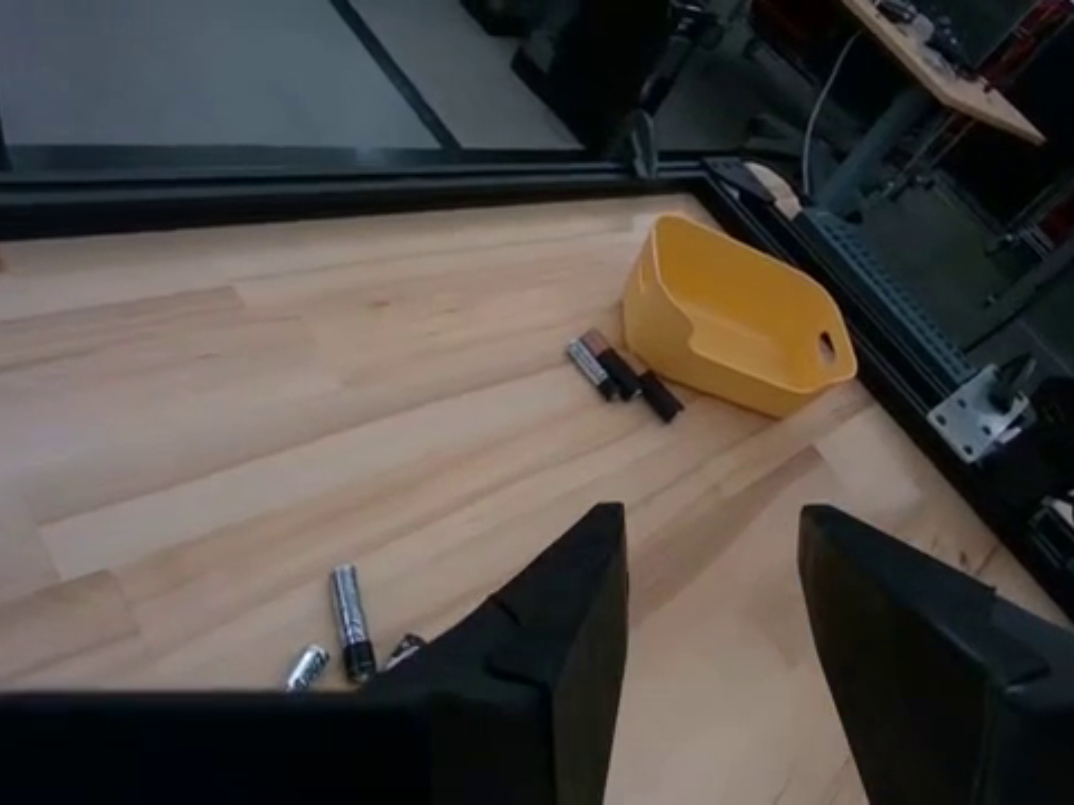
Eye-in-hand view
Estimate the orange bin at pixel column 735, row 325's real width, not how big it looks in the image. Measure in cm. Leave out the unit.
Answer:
15.9
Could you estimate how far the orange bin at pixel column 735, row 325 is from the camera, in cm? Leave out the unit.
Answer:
53.4
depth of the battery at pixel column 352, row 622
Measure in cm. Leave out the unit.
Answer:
26.9
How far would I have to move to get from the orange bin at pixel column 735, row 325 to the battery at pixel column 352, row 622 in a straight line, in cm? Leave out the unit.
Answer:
34.7
